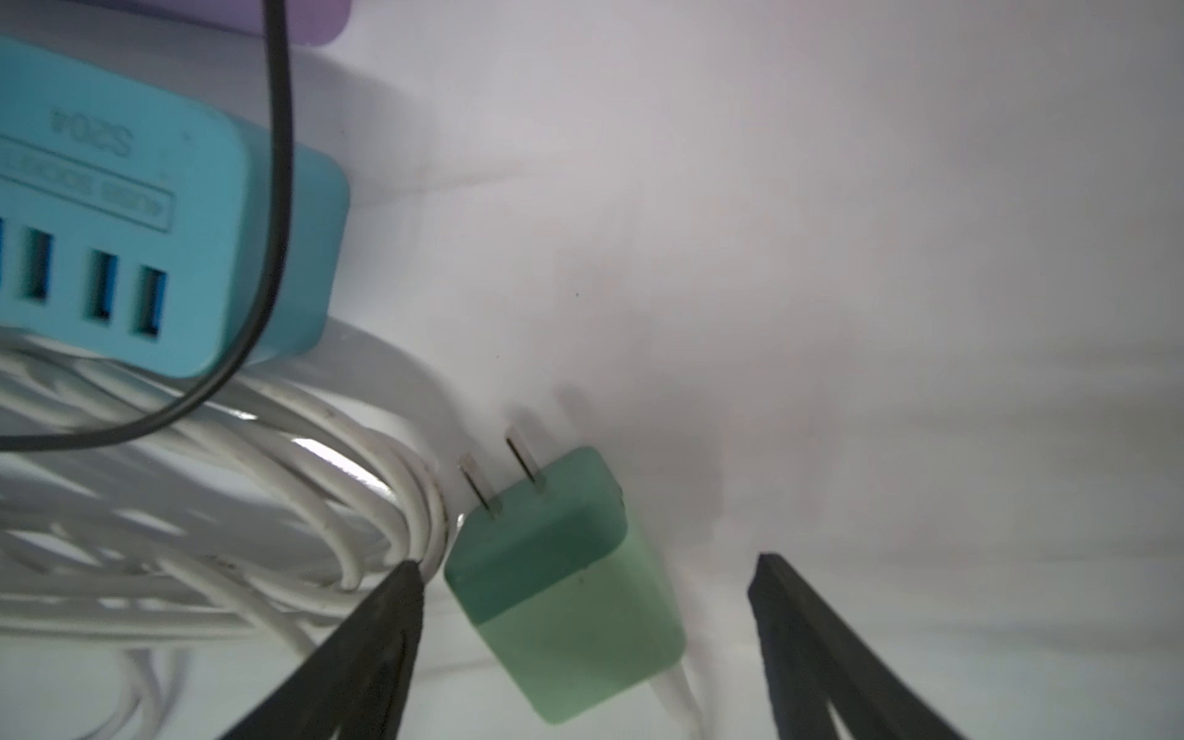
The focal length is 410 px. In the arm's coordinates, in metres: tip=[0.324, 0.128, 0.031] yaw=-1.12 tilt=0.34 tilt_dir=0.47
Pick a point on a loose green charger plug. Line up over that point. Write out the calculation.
Loose green charger plug: at (563, 590)
Where the gripper would land: (580, 591)
Gap right in the picture ≈ -0.003 m
Gap up in the picture ≈ 0.008 m
Picture right, in the arm's axes = (cos(yaw), sin(yaw)) = (cos(-1.12), sin(-1.12)) = (0.436, -0.900)
Picture up, in the arm's axes = (-sin(yaw), cos(yaw)) = (0.900, 0.436)
Move = gap right × picture right + gap up × picture up = -0.003 × (0.436, -0.900) + 0.008 × (0.900, 0.436) = (0.006, 0.006) m
Target = tip + move = (0.324, 0.128) + (0.006, 0.006) = (0.330, 0.134) m
Length of the move = √(0.006² + 0.006²) = 0.008 m
Already lined up (within 0.02 m)? 0.008 < 0.02, so yes
